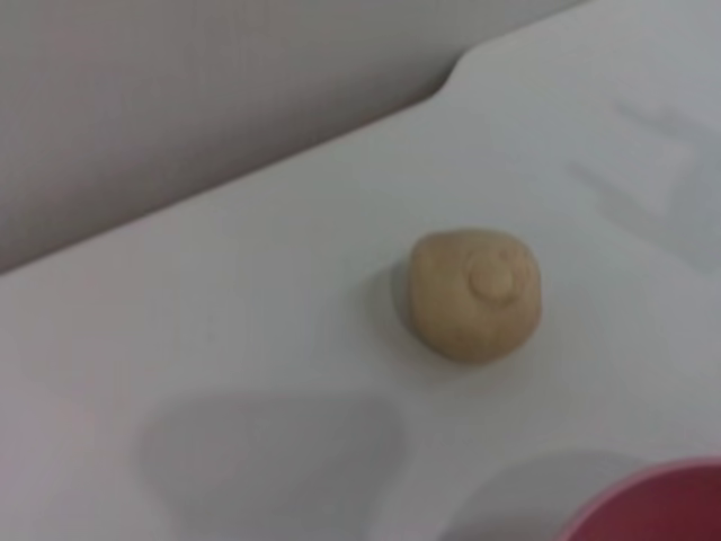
Is the spot at x=252, y=320 nearer to the point the photo was taken from than the spot at x=468, y=153? (Y/N) Y
In this image, is the spot at x=676, y=221 over 0.15 meters away from the camera? (Y/N) Y
please estimate depth for the spot at x=175, y=103 around 0.323 meters
Distance, the spot at x=344, y=175 to the spot at x=488, y=435? around 0.155 meters
Does the spot at x=344, y=175 or the spot at x=646, y=340 sit farther from the camera? the spot at x=344, y=175
Give me the range from the camera to the spot at x=488, y=435. around 0.275 meters
If you measured straight from the spot at x=175, y=103 to the spot at x=676, y=221 with a ruler, what would you get? around 0.254 meters
